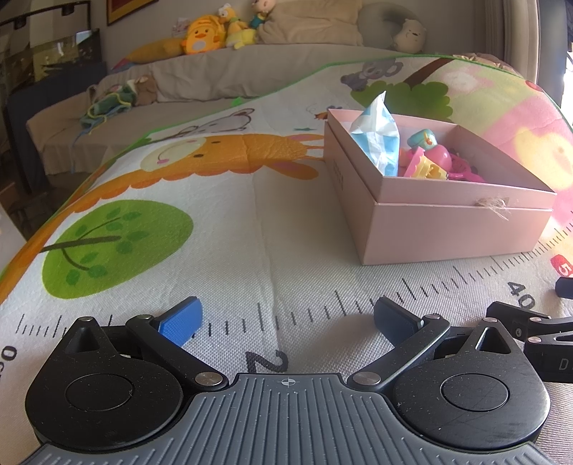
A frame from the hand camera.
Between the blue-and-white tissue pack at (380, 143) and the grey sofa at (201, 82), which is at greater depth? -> the grey sofa
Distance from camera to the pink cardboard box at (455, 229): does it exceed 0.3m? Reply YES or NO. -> NO
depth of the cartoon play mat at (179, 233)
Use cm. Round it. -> approx. 22cm
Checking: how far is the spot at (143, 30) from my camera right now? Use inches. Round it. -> approx. 53in
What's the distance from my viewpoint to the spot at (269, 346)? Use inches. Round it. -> approx. 5in
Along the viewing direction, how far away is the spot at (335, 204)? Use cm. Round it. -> approx. 25cm
